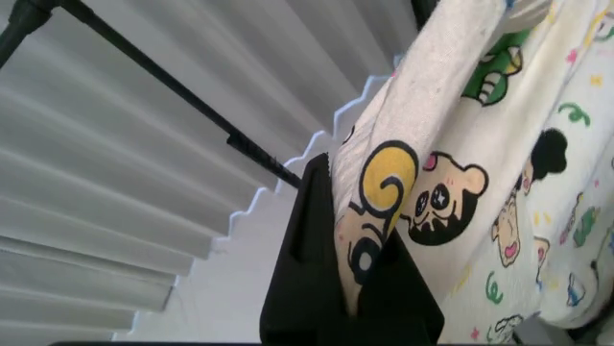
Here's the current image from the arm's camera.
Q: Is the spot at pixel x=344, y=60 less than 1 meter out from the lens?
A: no
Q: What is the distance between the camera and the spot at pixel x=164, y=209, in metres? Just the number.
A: 1.46
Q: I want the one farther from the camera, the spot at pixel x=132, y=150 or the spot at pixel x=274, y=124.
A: spot at pixel x=274, y=124
